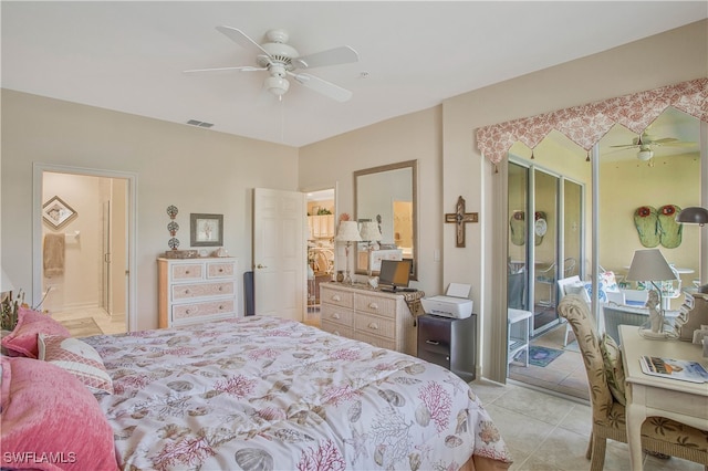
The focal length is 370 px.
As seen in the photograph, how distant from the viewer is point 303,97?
373 cm

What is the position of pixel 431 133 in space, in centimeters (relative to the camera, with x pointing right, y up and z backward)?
(85, 112, -400)

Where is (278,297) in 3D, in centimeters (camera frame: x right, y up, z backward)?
(-110, -91, -532)

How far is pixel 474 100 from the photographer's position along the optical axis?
353cm

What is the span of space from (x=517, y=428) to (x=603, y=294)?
1.32 metres

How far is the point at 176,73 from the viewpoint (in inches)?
125

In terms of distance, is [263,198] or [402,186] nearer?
[402,186]

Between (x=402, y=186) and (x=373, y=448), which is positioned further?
(x=402, y=186)

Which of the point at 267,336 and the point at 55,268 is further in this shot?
the point at 55,268

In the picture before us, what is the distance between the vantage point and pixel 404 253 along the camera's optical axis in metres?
4.27

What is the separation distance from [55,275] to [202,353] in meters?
5.96

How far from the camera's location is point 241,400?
1.53 m

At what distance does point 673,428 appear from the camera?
1748 millimetres

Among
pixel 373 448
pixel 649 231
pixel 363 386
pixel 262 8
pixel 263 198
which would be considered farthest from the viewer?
pixel 263 198

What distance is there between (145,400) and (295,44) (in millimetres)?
2400

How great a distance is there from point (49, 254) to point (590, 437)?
7791 millimetres

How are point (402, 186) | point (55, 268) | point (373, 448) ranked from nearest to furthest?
point (373, 448)
point (402, 186)
point (55, 268)

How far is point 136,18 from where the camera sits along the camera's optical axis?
7.78ft

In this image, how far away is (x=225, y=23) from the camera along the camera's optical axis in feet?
8.02

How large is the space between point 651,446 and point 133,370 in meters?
2.54

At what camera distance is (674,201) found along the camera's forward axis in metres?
2.65

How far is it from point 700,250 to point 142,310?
5243mm

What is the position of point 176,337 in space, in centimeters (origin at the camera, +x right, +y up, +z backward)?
(-117, -67, -242)
